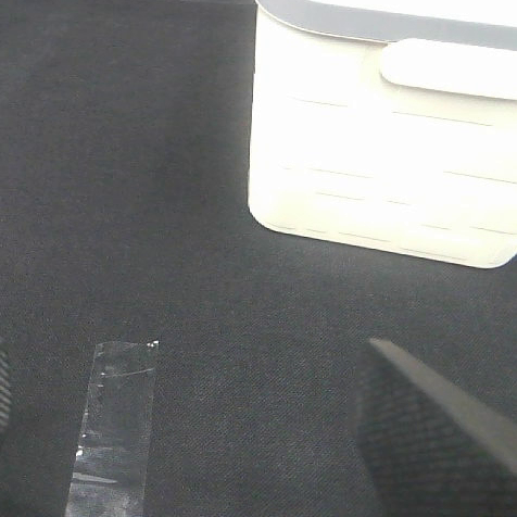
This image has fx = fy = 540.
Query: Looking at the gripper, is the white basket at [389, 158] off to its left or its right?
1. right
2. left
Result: 1
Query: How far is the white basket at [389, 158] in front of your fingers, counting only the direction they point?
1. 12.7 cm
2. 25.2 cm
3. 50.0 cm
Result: 2
